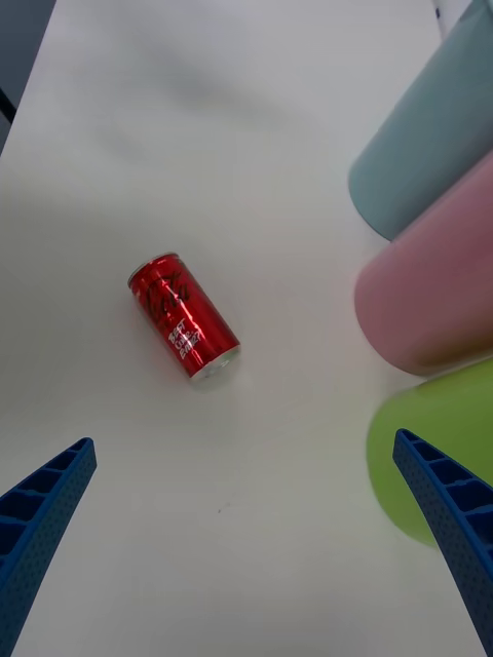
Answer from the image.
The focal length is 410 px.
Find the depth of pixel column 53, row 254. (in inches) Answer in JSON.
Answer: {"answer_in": 14}
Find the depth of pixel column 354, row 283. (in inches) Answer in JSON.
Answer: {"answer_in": 18}
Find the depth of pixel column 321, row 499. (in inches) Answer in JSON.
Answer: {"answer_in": 14}
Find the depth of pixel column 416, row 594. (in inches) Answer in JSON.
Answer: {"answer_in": 14}
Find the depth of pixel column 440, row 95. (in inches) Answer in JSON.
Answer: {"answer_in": 14}
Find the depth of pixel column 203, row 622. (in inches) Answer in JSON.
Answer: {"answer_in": 12}
